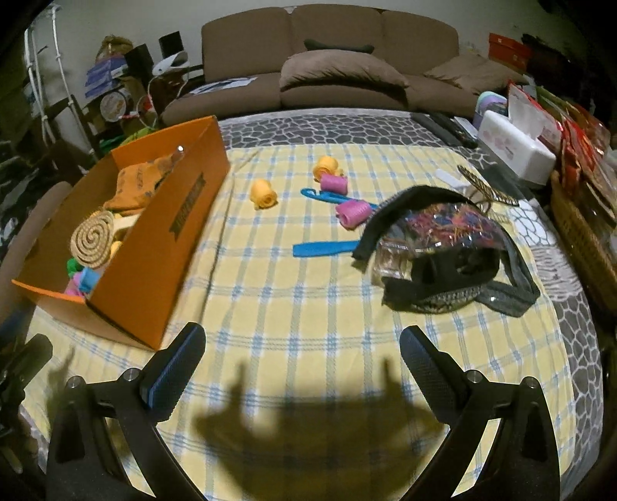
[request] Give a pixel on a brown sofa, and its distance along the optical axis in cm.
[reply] (332, 58), 72 cm
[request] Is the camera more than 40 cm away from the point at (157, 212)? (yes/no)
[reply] no
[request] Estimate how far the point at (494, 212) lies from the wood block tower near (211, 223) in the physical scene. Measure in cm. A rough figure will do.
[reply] not found
